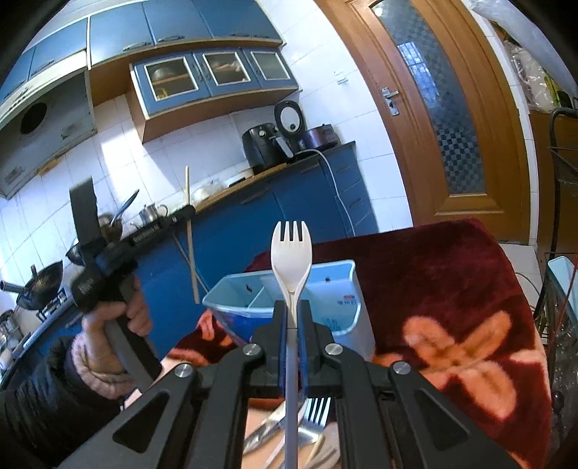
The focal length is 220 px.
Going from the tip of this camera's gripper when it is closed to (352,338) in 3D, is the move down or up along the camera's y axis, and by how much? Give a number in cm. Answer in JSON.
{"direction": "down", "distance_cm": 4.4}

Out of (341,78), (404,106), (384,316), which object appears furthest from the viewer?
(341,78)

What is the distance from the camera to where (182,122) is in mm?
1031

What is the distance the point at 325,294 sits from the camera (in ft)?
0.780

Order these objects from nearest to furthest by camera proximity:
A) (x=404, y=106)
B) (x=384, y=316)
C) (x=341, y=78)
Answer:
(x=384, y=316)
(x=404, y=106)
(x=341, y=78)

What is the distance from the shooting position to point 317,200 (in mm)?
1155

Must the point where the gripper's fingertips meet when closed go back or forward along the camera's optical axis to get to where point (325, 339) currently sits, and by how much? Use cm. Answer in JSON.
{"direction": "back", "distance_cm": 4.5}

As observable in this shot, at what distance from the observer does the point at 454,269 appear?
0.847 ft

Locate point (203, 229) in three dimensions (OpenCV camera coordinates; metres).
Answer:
(-0.318, -0.077, 0.774)

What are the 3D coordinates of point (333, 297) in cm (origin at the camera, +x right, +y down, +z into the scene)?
(4.8, 5.1, 23.5)

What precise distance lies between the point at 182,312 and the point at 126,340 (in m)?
0.630

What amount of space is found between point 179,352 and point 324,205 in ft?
3.377

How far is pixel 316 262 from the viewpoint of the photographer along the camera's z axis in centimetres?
46.4

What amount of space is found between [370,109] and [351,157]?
0.360m

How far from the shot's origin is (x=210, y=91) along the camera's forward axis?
91.0 centimetres

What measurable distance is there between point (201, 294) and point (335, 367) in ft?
2.616

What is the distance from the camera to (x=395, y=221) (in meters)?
1.461

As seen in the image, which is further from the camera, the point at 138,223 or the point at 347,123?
the point at 347,123

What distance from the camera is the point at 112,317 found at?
6.08 inches

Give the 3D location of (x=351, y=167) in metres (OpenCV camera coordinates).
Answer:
(0.406, -0.547, 1.351)

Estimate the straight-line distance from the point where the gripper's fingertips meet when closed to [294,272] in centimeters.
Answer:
2.4

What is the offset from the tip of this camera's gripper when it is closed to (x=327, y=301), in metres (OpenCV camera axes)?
(0.041, 0.020, 0.112)

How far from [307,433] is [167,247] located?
28.33 inches

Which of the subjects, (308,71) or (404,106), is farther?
(308,71)

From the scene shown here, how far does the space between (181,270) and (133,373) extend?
62.2cm

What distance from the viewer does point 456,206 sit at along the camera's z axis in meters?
1.047
